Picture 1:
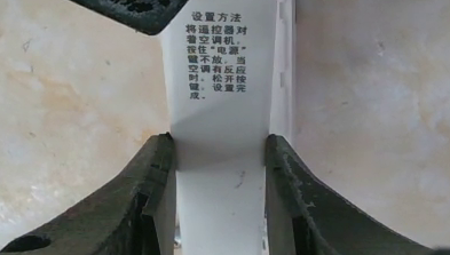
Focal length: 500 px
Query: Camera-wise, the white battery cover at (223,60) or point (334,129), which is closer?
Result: white battery cover at (223,60)
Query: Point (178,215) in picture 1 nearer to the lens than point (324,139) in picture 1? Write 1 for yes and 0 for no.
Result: 1
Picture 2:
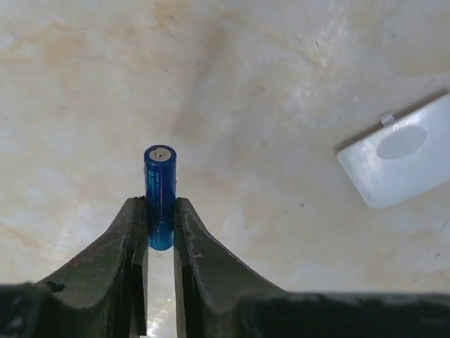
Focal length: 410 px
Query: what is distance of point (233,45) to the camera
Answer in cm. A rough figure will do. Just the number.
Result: 16
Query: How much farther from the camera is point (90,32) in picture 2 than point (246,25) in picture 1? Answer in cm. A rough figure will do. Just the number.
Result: 4
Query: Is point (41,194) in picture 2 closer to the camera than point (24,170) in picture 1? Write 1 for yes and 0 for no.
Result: 1
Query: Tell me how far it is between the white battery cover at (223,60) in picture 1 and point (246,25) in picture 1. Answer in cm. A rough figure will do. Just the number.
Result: 1
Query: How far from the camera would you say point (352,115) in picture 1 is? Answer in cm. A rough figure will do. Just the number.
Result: 21
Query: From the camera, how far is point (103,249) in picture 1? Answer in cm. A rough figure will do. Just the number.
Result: 7
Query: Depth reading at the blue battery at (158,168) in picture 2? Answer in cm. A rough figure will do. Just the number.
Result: 12
